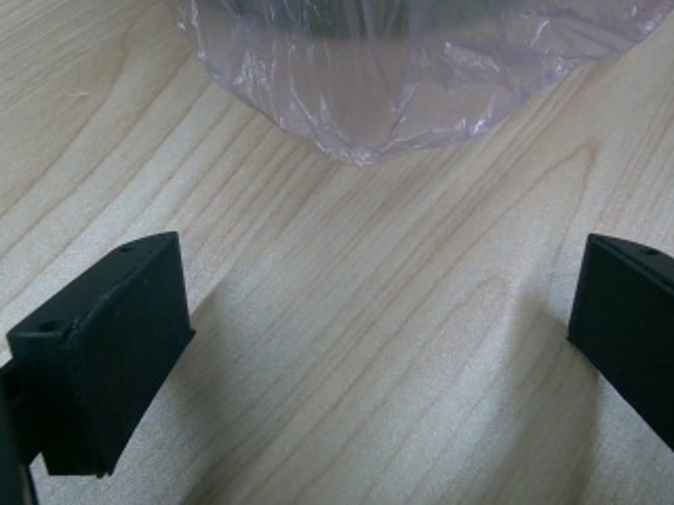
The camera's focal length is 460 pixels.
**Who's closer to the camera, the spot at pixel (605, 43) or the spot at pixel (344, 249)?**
spot at pixel (344, 249)

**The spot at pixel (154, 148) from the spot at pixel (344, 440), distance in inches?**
3.4

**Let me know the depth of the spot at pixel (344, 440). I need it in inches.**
3.5

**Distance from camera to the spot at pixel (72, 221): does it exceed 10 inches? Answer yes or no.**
No.

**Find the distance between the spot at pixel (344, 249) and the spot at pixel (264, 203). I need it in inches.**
0.9

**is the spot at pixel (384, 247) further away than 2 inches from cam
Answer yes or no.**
Yes.

